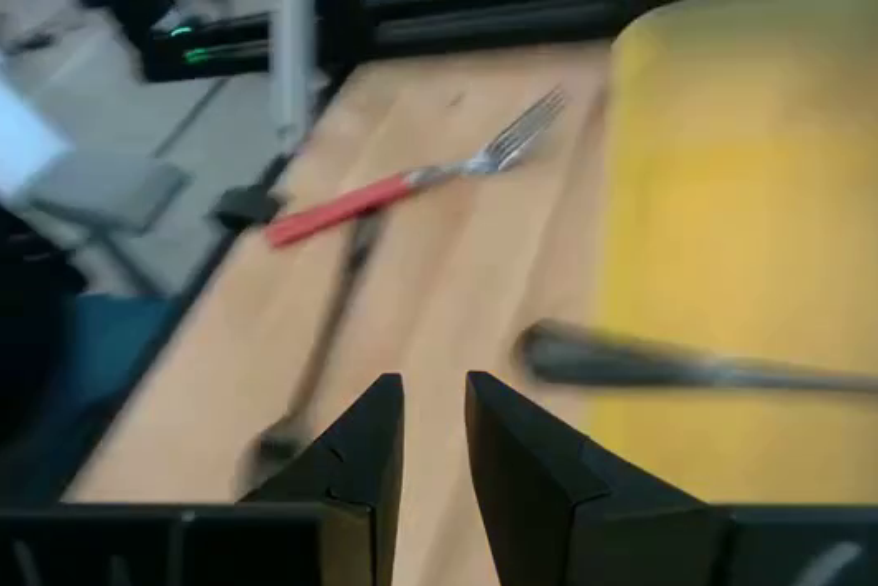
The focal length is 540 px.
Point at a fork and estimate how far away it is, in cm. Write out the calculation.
Position in the image: (500, 155)
Endpoints: (280, 247), (555, 117)
Size in pixels = √((555 − 280)² + (247 − 117)²) = 304 px
Real size ≈ 18.5 cm
Distance from the camera = focal length × real size ÷ size in pixels = 540 × 18.5 ÷ 304 = 32.9 cm
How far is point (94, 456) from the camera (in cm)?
28.7
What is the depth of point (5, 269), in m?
0.678
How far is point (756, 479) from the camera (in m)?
0.175
